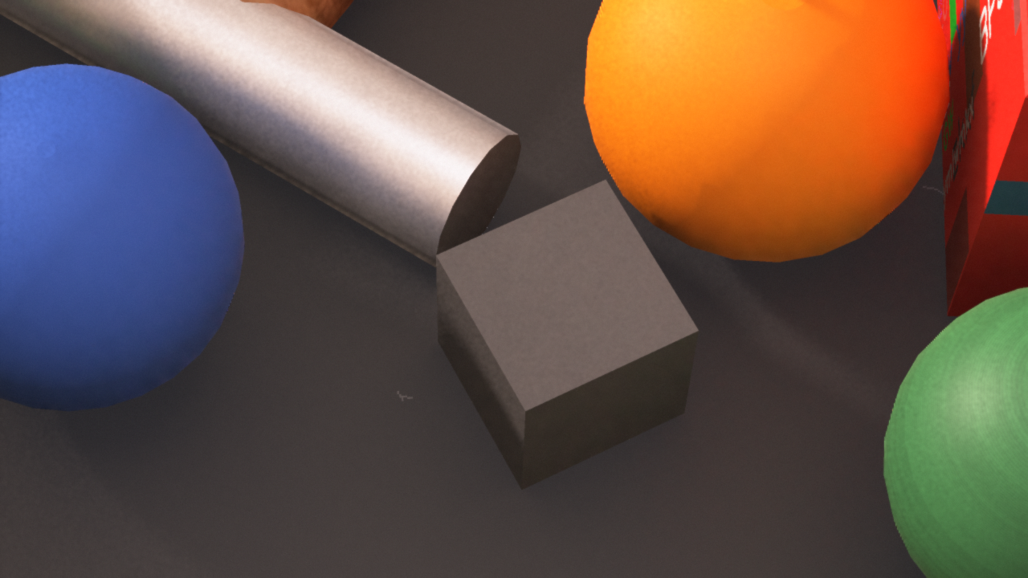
**Question:** So how far is the surface at (846,167) from the ball at (108,238)? Give it in inches.
**Answer:** 4.6 inches.

**Question:** how far between the surface at (804,202) and the block at (564,333)
Give it in inches.
**Answer:** 1.7 inches.

**Question:** Give me the direct distance from the surface at (605,278) to the surface at (968,560). Give it in inches.
**Answer:** 2.9 inches.

**Question:** How far into the scene is the block at (564,333), counting from the camera? Give it in inches.
**Answer:** 16.7 inches.

**Question:** Can you tell how far the ball at (108,238) is from the camera? Give it in inches.
**Answer:** 16.0 inches.

**Question:** Where along the depth axis is the surface at (804,202), counting from the camera? Give it in inches.
**Answer:** 16.8 inches.

**Question:** Quick one: depth of the surface at (664,290)? Give it in inches.
**Answer:** 16.8 inches.

**Question:** Checking: how far is the surface at (134,74) from my camera right now? Give it in inches.
**Answer:** 18.2 inches.

